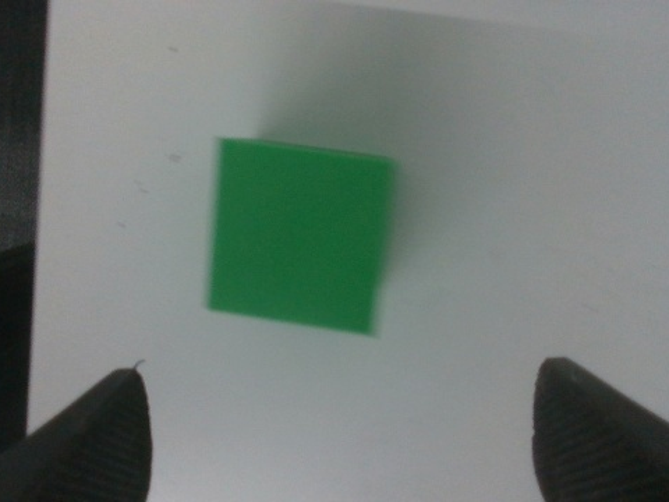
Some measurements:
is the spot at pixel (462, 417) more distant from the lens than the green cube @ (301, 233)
Yes
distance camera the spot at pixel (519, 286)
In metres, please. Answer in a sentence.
The distance between the lens and the spot at pixel (519, 286) is 0.230 metres.
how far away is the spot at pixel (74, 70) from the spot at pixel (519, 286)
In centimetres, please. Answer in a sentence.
The actual distance between the spot at pixel (519, 286) and the spot at pixel (74, 70) is close to 18.1 centimetres.
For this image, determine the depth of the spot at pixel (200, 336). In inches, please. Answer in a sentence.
Seen from the camera, the spot at pixel (200, 336) lies at a depth of 9.6 inches.
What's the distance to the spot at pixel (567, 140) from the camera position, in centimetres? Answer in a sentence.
Looking through the camera, the spot at pixel (567, 140) is about 22.1 centimetres away.
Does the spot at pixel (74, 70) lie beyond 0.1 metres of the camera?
Yes
